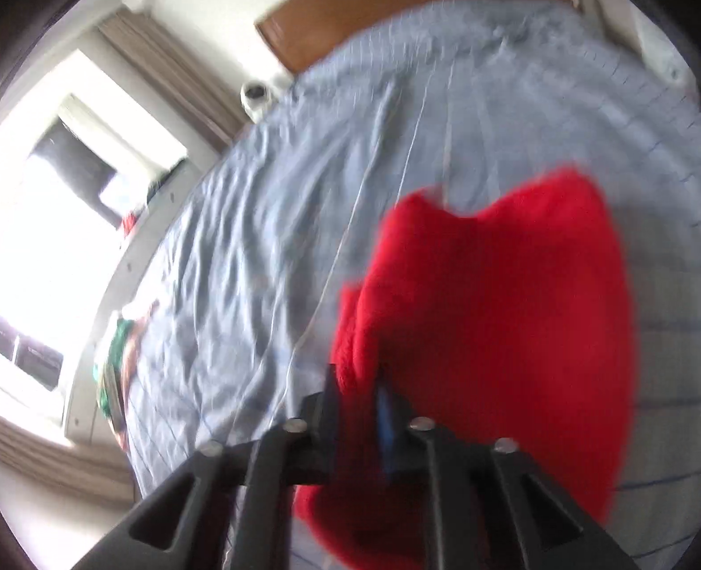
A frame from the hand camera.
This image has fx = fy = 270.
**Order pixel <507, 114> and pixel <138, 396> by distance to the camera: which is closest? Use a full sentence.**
Of pixel <507, 114> and pixel <138, 396>, the shallower in depth is pixel <507, 114>.

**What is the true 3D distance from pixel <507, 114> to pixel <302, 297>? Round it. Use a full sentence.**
Pixel <507, 114> and pixel <302, 297> are 32cm apart.

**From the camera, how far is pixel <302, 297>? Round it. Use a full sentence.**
Pixel <302, 297> lies at roughly 25cm from the camera.

